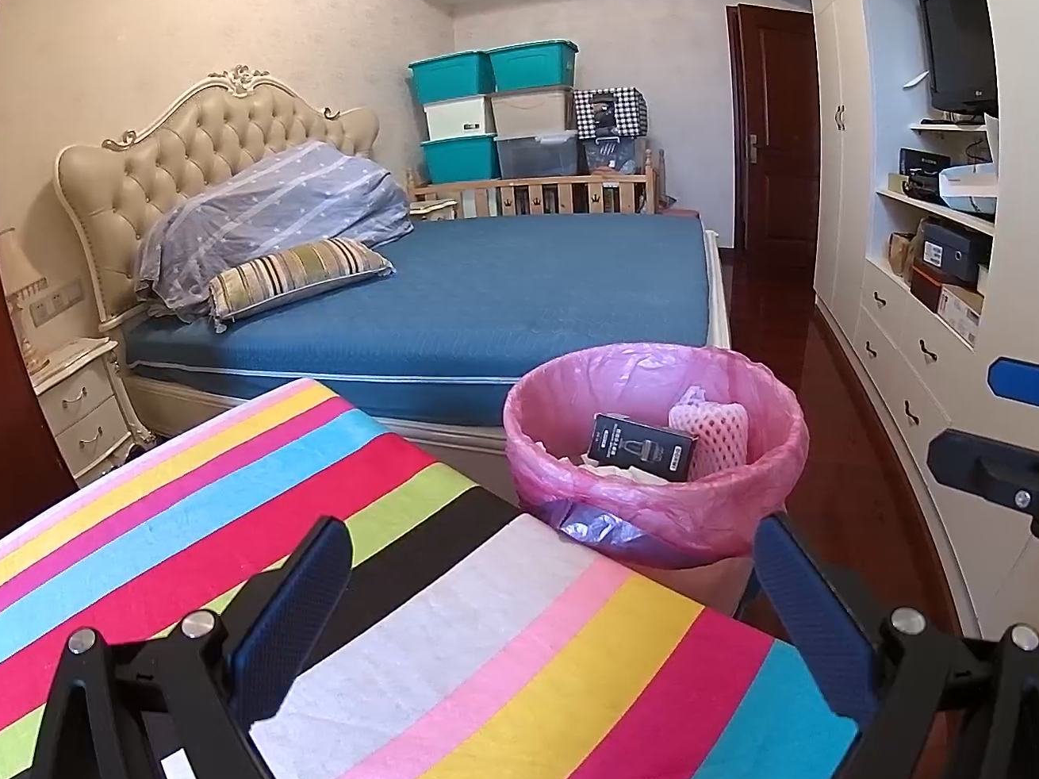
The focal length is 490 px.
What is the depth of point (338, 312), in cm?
113.1
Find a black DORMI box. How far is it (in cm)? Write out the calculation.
Position in the image: (623, 443)
Endpoints: (592, 435), (690, 459)
Size in pixels = sqrt((690 - 592)^2 + (459 - 435)^2) = 101 px
True size ≈ 8.3 cm
Distance from the camera = focal length * true size / size in pixels = 490 * 8.3 / 101 = 40.3 cm
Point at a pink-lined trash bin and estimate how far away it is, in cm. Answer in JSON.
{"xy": [689, 535], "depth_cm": 27.3}
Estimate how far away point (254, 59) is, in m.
1.74
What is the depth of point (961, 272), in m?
0.98
